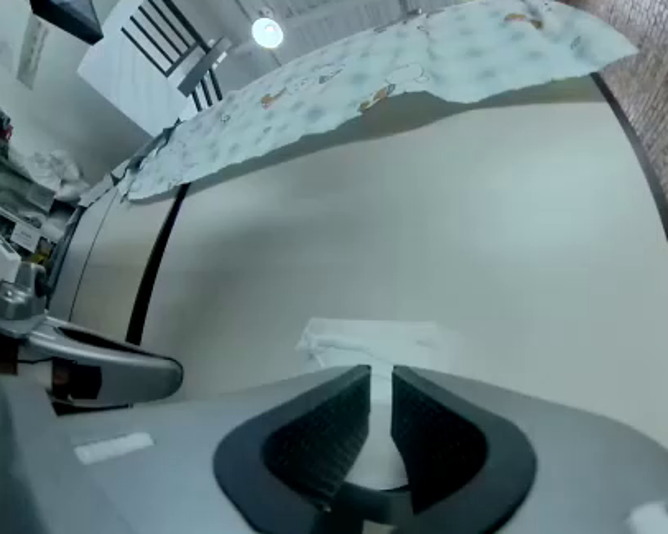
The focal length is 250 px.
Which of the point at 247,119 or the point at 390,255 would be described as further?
the point at 247,119

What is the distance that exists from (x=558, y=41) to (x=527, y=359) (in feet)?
1.465

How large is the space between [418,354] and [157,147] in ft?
4.163

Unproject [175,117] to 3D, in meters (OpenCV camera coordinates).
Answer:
(-1.690, -1.456, 2.131)

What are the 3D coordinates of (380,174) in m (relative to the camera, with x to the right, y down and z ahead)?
(0.059, -0.120, 0.304)

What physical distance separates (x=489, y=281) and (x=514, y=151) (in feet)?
0.521

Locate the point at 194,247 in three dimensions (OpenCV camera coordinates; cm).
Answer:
(-28.6, -3.5, 49.3)

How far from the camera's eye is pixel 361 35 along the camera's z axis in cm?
49.5

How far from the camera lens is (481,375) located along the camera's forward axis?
7.13 inches

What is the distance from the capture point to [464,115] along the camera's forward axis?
0.865 ft

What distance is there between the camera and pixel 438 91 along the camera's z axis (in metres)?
0.262

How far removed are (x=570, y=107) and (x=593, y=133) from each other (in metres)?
0.053

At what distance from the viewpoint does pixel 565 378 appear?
0.142 m

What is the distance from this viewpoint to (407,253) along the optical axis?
0.252 metres

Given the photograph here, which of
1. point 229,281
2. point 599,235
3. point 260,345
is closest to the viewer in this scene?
point 599,235

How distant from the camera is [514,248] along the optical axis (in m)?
0.194

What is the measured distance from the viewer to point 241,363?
327mm

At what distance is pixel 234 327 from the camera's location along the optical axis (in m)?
0.355

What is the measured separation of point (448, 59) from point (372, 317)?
42.6 centimetres

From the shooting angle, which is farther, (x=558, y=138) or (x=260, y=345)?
(x=260, y=345)

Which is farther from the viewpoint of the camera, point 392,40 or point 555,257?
point 392,40

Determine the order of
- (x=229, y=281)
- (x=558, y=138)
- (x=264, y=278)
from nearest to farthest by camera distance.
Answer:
(x=558, y=138) → (x=264, y=278) → (x=229, y=281)

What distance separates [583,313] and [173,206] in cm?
83.0
